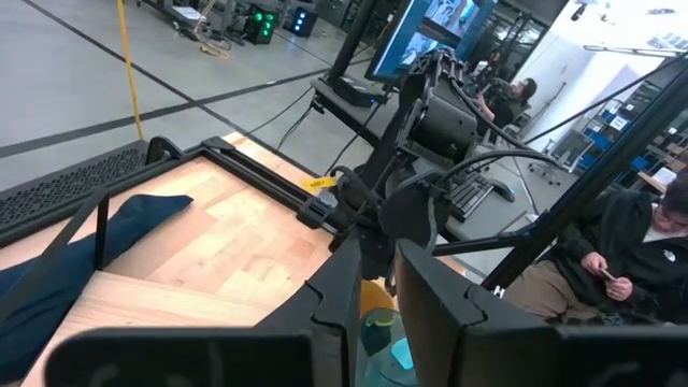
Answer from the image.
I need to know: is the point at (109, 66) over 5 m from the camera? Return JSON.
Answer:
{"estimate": false}
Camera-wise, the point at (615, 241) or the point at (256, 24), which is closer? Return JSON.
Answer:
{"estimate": "point at (615, 241)"}
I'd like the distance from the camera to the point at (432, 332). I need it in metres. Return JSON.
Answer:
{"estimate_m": 0.07}
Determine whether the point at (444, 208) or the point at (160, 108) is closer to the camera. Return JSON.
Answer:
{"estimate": "point at (444, 208)"}
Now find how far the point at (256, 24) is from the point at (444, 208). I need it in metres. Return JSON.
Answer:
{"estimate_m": 5.56}
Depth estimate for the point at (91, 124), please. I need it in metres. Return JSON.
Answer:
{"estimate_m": 2.20}
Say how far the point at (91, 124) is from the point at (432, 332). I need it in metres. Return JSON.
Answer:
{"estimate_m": 2.73}
